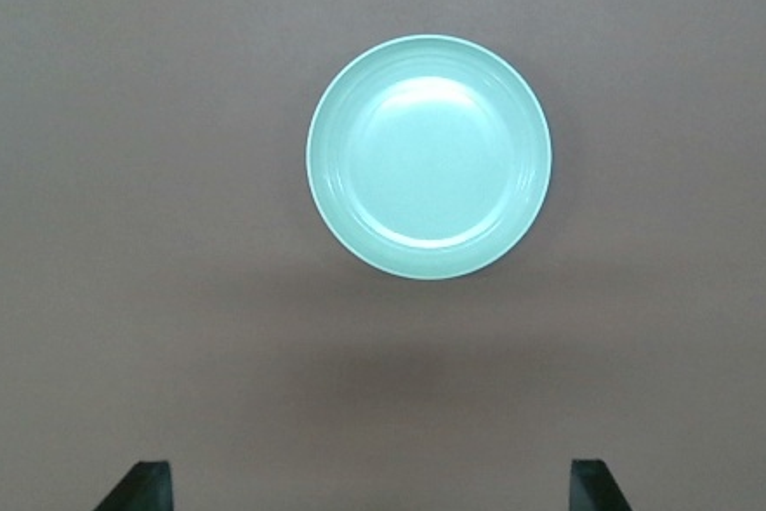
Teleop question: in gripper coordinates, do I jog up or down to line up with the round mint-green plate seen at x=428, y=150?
up

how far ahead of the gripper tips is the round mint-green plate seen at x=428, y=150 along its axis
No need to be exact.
41 cm

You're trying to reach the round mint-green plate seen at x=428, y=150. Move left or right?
right

